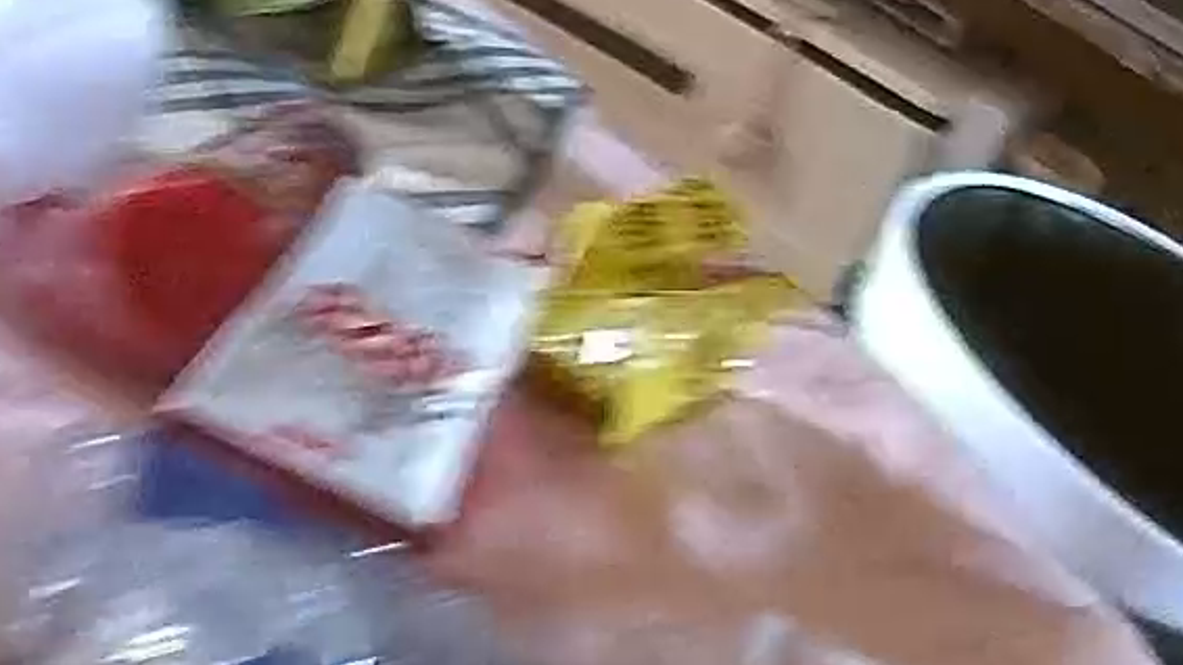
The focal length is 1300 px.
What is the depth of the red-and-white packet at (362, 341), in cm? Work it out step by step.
Physical span ≈ 5.2 cm
Edge pixels: (257, 286), (494, 410)
Span in pixels = √((494 - 257)² + (410 - 286)²) = 267 px
Depth = focal length · physical span / span in pixels = 1300 · 5.2 / 267 = 25.3 cm
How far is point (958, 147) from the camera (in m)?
1.066
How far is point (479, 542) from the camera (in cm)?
26.7
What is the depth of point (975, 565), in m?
0.294
